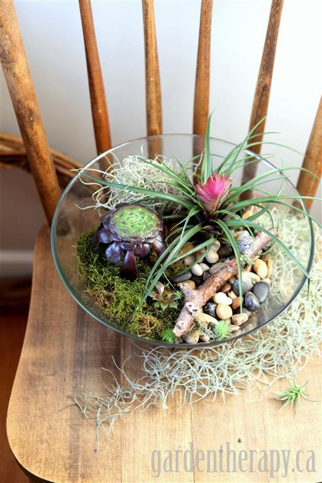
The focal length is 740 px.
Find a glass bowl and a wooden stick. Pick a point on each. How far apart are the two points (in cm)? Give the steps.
Glass bowl: pixel (90, 219), depth ≈ 91.1 cm
Wooden stick: pixel (212, 286), depth ≈ 83.4 cm
Difference across the image ≈ 16.3 cm
Depth difference = 91.1 − 83.4 = 7.7 cm
Distance = √(difference across the image² + depth difference²) = √(16.3² + 7.7²) = 18.0 cm
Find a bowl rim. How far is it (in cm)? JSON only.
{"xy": [152, 340], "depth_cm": 81.1}
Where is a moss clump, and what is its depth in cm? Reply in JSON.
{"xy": [121, 292], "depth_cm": 82.1}
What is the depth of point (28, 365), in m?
0.894
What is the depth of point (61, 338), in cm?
91.7
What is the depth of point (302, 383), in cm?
88.2
